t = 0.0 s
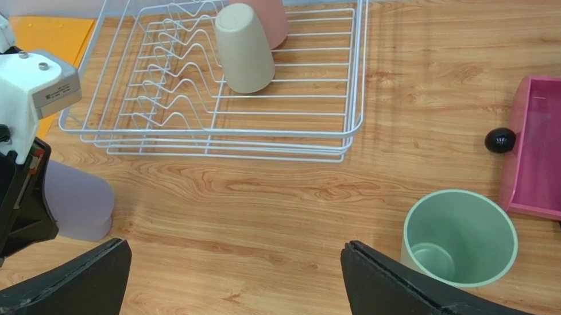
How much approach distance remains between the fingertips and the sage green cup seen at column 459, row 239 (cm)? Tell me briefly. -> About 14.0 centimetres, forward only.
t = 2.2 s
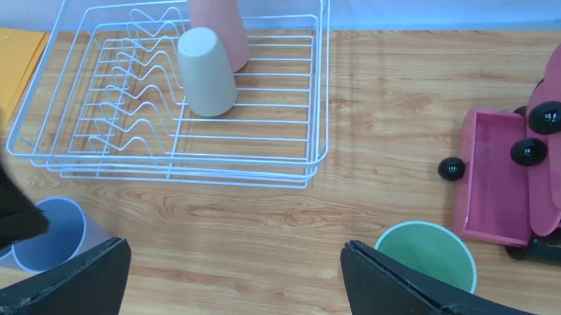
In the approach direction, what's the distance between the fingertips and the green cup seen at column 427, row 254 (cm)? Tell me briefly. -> Still 12.3 centimetres.
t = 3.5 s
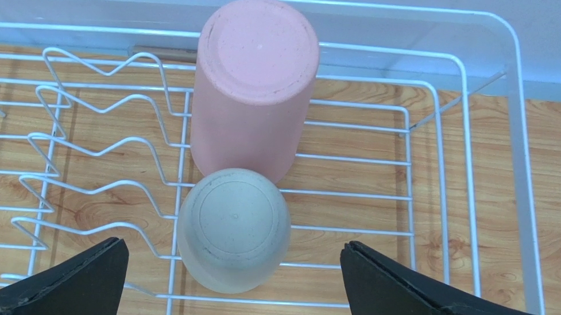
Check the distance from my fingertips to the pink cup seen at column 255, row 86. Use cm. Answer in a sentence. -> The gap is 8.0 centimetres.
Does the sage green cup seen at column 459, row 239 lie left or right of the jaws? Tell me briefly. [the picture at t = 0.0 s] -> Easy: right.
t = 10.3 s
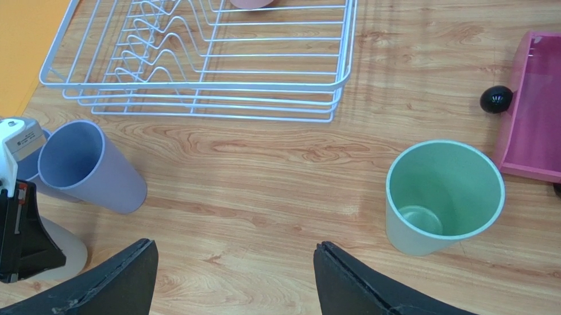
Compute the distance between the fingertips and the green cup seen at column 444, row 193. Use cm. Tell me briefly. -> Looks like 31.4 centimetres.
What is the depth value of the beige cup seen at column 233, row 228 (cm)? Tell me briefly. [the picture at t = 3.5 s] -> 18.6 centimetres or so.
